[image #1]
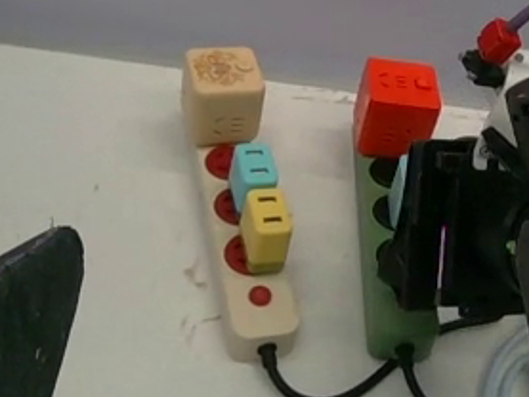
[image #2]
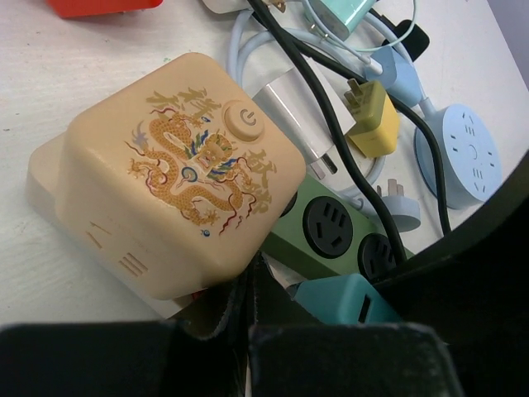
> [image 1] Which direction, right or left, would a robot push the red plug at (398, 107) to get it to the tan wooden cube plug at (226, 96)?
left
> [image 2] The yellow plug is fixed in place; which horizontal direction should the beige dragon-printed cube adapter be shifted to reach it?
right
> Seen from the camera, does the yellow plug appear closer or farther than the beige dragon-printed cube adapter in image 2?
farther
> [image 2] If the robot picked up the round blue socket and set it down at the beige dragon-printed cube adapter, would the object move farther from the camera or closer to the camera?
closer
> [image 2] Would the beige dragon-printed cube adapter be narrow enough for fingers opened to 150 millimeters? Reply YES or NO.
YES
